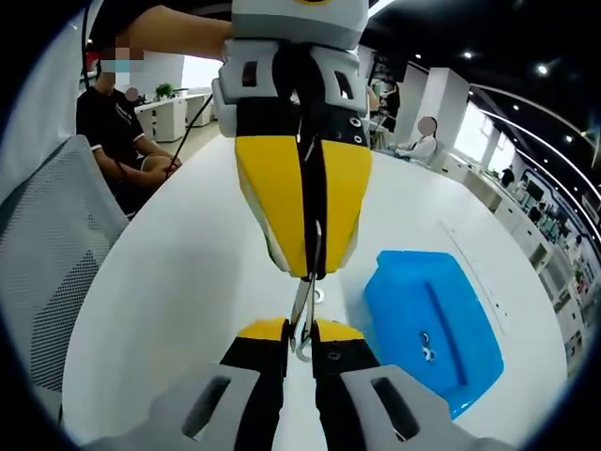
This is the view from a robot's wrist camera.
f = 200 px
**Camera-to-spot at pixel (222, 333) range? Answer in centimetres.**
13.9

**Which has the lower depth value, the spot at pixel (352, 141) or the spot at pixel (434, 348)?**
spot at pixel (352, 141)

**Which is farther out, the spot at pixel (409, 215) or the spot at pixel (304, 141)?**
spot at pixel (409, 215)

**What's the depth to the spot at pixel (400, 382)? Answer in centimetres.**
4.4

**Distance of the spot at pixel (407, 154) from the lens? Answer in centimetres.**
178.7

